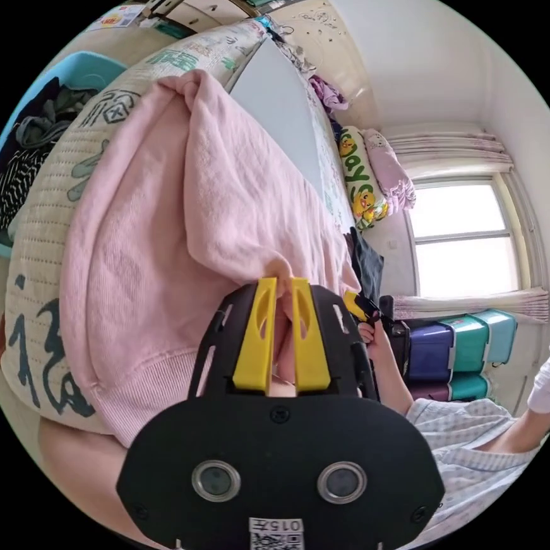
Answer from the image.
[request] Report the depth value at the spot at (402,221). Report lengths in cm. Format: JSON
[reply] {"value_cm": 167.1}
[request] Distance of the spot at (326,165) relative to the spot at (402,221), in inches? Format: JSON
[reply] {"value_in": 58.2}
